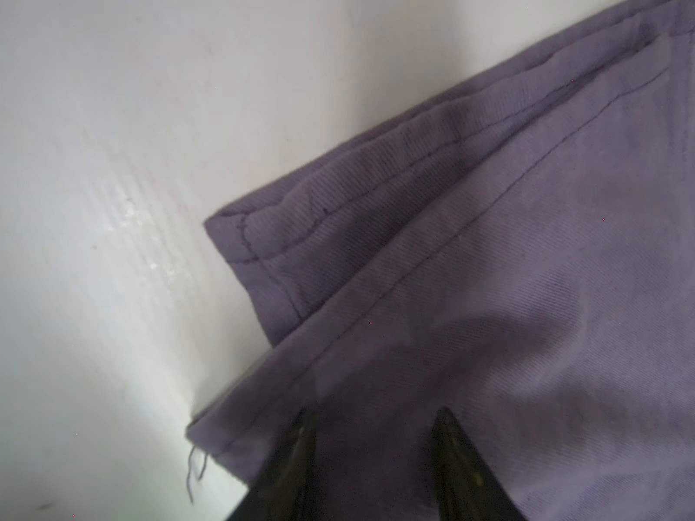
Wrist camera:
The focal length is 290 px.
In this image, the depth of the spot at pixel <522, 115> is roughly 0.104 meters.
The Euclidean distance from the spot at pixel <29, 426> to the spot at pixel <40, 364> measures 0.018 meters.
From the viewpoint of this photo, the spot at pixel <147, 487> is 0.105 meters away.
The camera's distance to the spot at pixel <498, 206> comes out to 0.100 meters.
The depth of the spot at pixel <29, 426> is 0.093 meters.
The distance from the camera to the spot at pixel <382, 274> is 0.095 meters.
